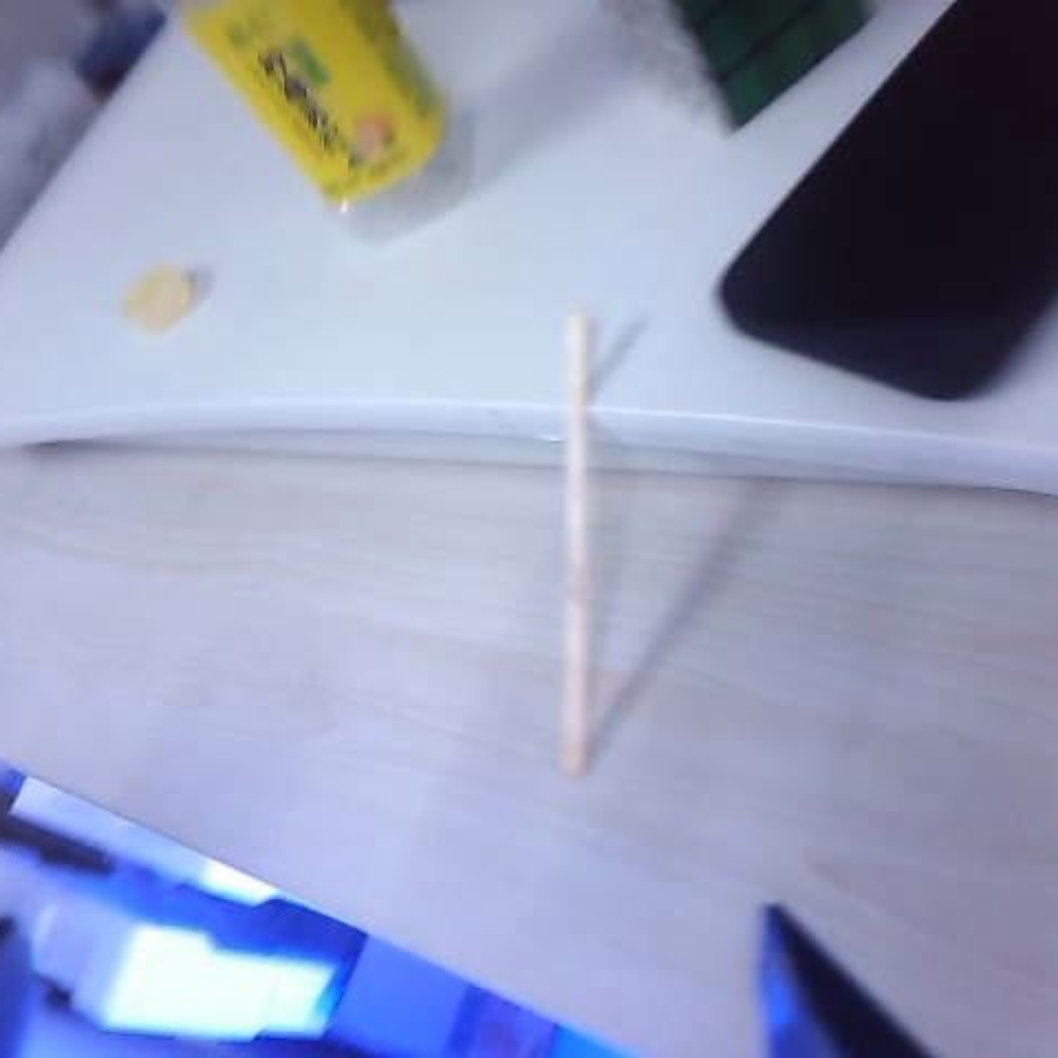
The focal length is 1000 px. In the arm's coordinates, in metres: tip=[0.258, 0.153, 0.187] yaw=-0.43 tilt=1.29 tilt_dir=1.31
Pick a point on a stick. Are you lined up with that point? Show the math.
Stick: pixel (576, 329)
Going straight down, the gripper lands: below the image
Offset right in the image ≈ -0.024 m
Offset up in the image ≈ 0.211 m
Image right, in the arm's axes = (cos(yaw), sin(yaw)) = (cos(-0.43), sin(-0.43)) = (0.909, -0.417)
Image up, in the arm's axes = (-sin(yaw), cos(yaw)) = (0.417, 0.909)
Move = offset right × image right + offset up × image up = -0.024 × (0.909, -0.417) + 0.211 × (0.417, 0.909) = (0.066, 0.202) m
New position = tip + move = (0.258, 0.153) + (0.066, 0.202) = (0.324, 0.355) m
Length of the move = √(0.066² + 0.202²) = 0.213 m
Lined up (within 0.02 m)? 0.213 ≥ 0.02, so no
